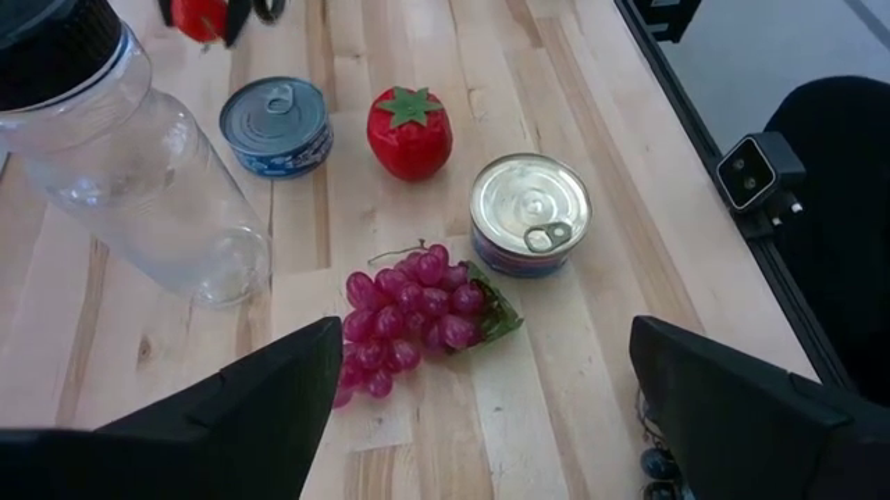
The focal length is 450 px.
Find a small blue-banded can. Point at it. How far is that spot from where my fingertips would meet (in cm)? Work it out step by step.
Where the fingertips would meet: pixel (490, 332), depth ~ 11.0 cm
Small blue-banded can: pixel (273, 118), depth ~ 35.2 cm
Forward = object depth - fingertip depth = 35.2 - 11.0 = 24.2 cm
Right of the fingertips ~ -14.8 cm
Down from the fingertips ~ -12.5 cm
Total distance = sqrt(forward**2 + right**2 + down**2) = sqrt(24.2**2 + (-14.8)**2 + (-12.5)**2) = 31.0 cm
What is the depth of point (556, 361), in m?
0.302
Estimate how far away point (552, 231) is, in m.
0.304
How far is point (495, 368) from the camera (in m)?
0.299
